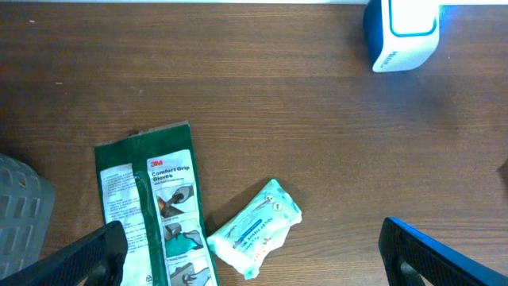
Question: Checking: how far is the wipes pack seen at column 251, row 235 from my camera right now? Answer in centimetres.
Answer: 31.8 centimetres

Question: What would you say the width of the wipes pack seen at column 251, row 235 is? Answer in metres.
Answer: 0.062 metres

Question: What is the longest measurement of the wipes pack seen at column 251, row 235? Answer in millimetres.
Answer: 115 millimetres

